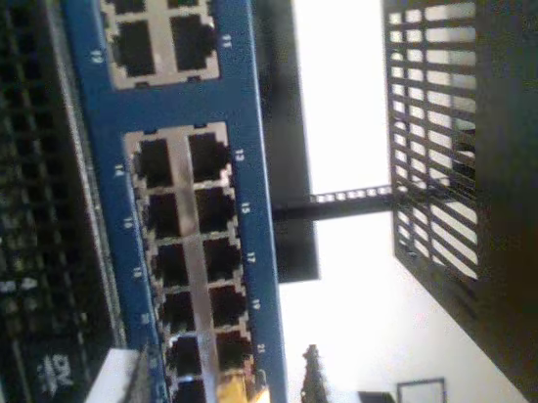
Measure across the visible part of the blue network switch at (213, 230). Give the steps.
Real span ≈ 4.2 cm
Opposite edges: (109, 241), (271, 225)
Span in the image = √((271 − 109)² + (241 − 225)²) = 163 px
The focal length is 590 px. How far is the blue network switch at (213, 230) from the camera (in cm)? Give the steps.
Depth = focal length × real span / span in the image = 590 × 4.2 / 163 = 15.2 cm
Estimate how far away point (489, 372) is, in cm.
214.3
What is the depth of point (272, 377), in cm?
17.1
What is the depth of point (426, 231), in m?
0.479
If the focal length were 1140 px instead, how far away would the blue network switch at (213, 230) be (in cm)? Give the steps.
Depth = focal length × real span / span in the image = 1140 × 4.2 / 163 = 29.4 cm
